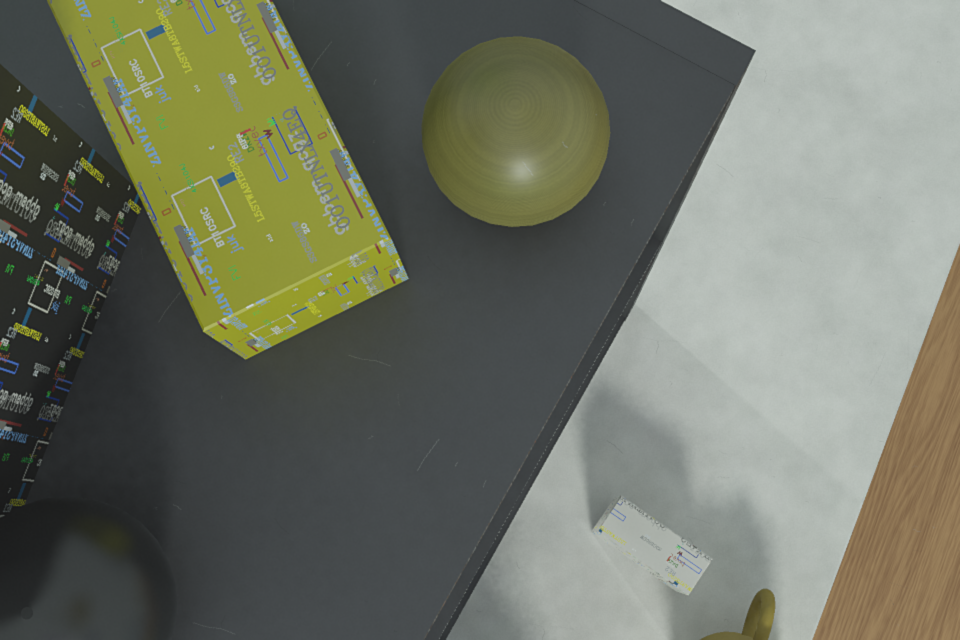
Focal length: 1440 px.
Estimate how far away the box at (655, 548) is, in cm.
99.3
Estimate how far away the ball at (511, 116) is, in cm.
49.0
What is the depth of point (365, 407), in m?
0.526
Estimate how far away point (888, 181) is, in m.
1.131
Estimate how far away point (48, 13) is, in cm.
55.2
